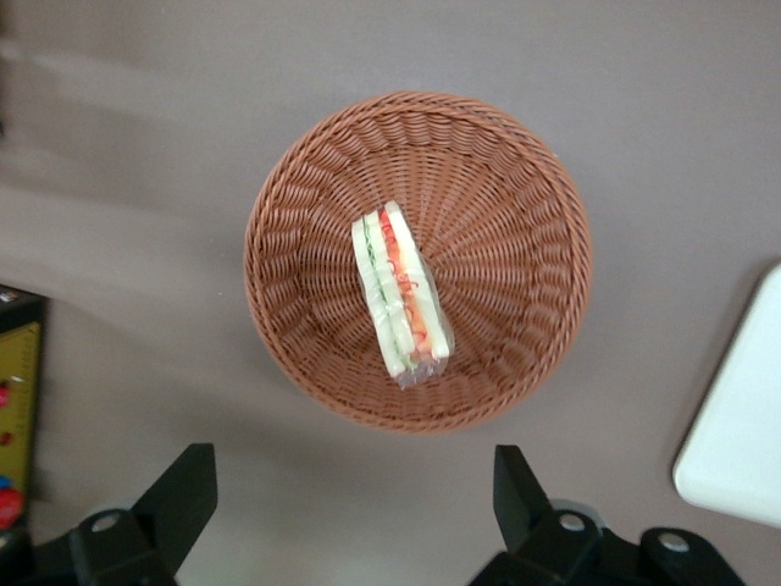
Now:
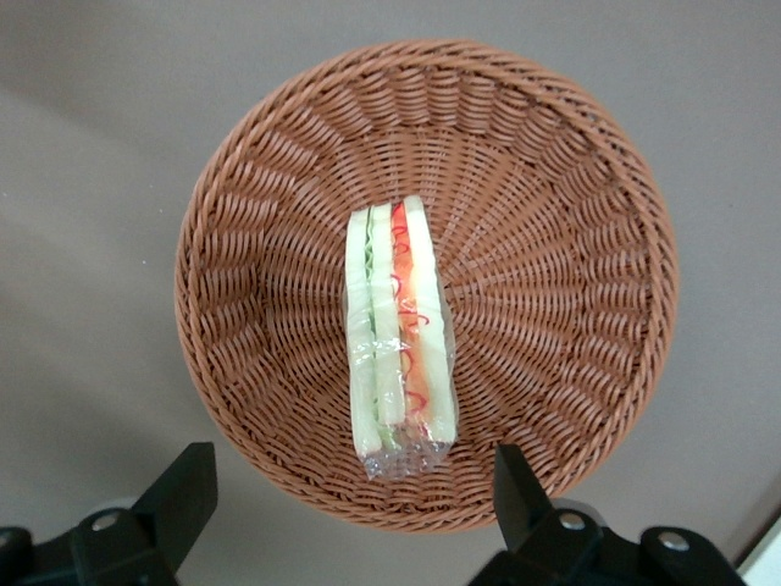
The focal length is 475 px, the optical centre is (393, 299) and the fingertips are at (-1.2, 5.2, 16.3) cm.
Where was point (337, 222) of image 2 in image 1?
[344, 232]
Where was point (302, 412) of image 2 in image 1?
[354, 368]
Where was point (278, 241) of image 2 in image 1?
[308, 255]
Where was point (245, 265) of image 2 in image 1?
[290, 277]
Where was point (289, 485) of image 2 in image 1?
[358, 418]
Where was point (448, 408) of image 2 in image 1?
[441, 336]
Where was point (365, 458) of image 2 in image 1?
[396, 377]
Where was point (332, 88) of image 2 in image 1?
[317, 147]
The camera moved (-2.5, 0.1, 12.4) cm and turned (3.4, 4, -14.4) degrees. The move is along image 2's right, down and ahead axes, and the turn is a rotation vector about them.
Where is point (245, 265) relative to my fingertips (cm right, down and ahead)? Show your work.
In image 1: (290, 277)
Lens distortion: small, but the parallax is too slight for a reliable depth
Estimated depth: about 30.9 cm
Right of the camera = (x - centre x) * depth / focal length = (245 - 393) * 30.9 / 475 = -9.6 cm
Down from the camera = (y - centre y) * depth / focal length = (265 - 299) * 30.9 / 475 = -2.2 cm
Offset = (right, down, depth) - fingertips = (-9.6, -2.2, 30.9) - (-1.2, 5.2, 16.3) = (-8.4, -7.4, 14.6) cm
If I closed now, would that point be between the fingertips? no
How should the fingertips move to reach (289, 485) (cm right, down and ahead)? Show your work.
In image 1: (358, 418)
Lens distortion: small
Without the rotation = (358, 418) rotated by (-3.4, -4, 14.4) degrees = (291, 432)
Parallax in y = 432 - 485 = -53 px
Pixels from centre = 432 - 299 = 133 px
Depth = (focal length * move down - pixels from centre * move ahead) / parallax = (475 * 0.1 - 133 * 12.4) / (-53) = (47.5 - 1649.2) / (-53) = -1601.7 / (-53) = 30.2 cm
Right of the camera = (x - centre x) * depth / focal length = (289 - 393) * 30.2 / 475 = -6.6 cm
Down from the camera = (y - centre y) * depth / focal length = (485 - 299) * 30.2 / 475 = 11.8 cm
Offset = (right, down, depth) - fingertips = (-6.6, 11.8, 30.2) - (-1.2, 5.2, 16.3) = (-5.4, 6.6, 13.9) cm
If I closed now, would that point be between the fingertips? no
